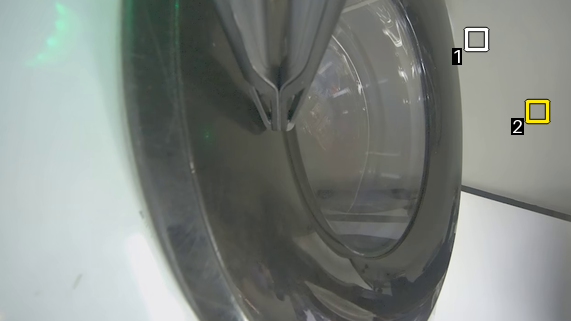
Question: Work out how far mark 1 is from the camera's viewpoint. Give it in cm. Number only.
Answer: 56.4

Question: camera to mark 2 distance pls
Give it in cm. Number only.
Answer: 67.8

